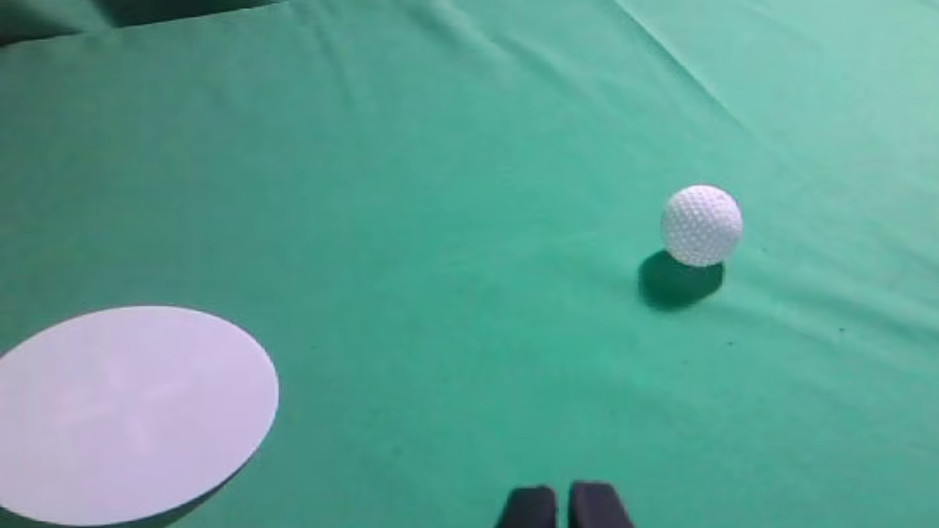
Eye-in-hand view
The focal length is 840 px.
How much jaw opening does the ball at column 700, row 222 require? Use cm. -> 3.7 cm
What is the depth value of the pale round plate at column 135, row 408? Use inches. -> 13.9 in
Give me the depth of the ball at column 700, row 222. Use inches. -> 15.7 in
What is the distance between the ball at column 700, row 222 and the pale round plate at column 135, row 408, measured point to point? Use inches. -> 10.3 in
